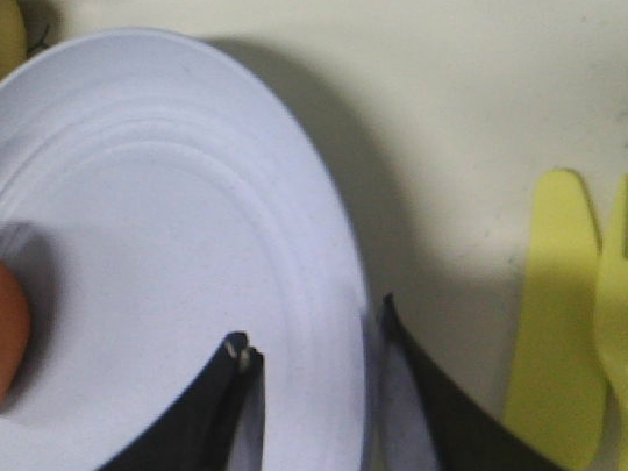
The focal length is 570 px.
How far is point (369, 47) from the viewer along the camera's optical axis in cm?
18.1

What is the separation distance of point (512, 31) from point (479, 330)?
8.3 centimetres

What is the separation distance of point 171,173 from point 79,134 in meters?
0.05

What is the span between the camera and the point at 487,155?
0.522 ft

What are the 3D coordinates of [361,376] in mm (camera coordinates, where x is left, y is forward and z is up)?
(-12, 144, -35)

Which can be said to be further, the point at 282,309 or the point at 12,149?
the point at 12,149

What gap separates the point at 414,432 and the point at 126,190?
160mm

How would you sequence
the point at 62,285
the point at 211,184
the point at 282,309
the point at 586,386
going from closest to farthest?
the point at 586,386
the point at 282,309
the point at 211,184
the point at 62,285

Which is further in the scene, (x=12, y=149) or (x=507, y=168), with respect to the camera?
(x=12, y=149)

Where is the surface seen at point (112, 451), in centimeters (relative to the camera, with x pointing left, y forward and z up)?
(6.8, 19.7, -7.3)

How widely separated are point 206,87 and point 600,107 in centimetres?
11.4

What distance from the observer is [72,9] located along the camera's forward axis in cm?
24.8

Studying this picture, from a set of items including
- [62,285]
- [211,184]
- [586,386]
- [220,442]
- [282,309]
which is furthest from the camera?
[62,285]

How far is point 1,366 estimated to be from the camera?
0.20 m

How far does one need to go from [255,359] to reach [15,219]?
172 mm

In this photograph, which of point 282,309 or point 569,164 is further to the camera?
point 282,309

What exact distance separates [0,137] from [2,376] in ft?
0.30

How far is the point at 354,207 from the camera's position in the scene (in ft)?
0.57

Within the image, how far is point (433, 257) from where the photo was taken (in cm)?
16.2

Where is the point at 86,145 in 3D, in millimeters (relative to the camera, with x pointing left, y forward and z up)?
(88, 219, 35)

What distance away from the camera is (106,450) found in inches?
7.78

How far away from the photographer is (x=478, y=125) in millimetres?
162

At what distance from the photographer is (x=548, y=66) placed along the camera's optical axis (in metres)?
0.15
